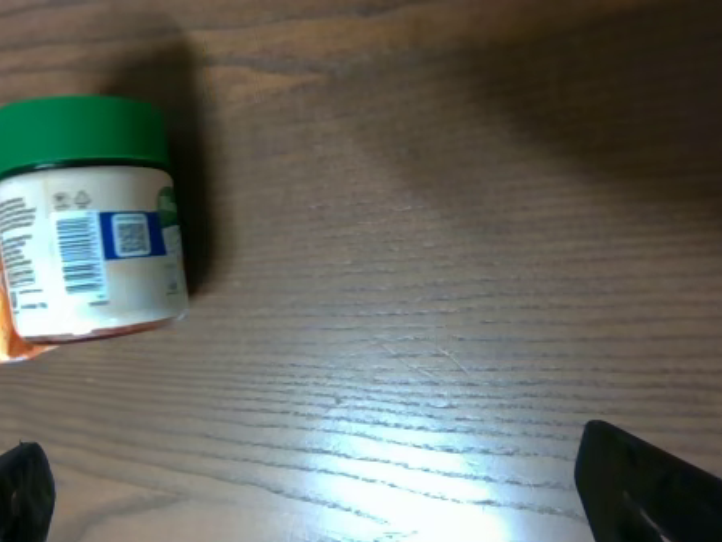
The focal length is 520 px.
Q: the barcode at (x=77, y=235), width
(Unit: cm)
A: 1.3 centimeters
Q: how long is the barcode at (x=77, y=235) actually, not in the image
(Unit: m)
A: 0.027 meters
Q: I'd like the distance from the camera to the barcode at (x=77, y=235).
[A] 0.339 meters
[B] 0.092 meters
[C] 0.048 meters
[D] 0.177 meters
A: [D] 0.177 meters
